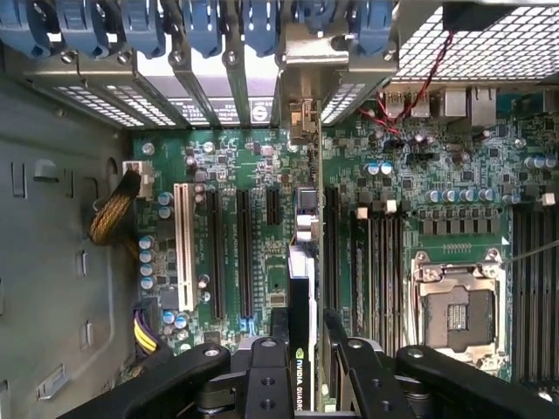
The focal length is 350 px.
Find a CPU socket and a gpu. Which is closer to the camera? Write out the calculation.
CPU socket: at (455, 315), depth ≈ 25.5 cm
Gpu: at (300, 287), depth ≈ 14.8 cm
Comparison: 14.8 < 25.5
Answer: gpu
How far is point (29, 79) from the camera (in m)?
0.133
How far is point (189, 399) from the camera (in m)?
0.098
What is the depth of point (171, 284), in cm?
23.9
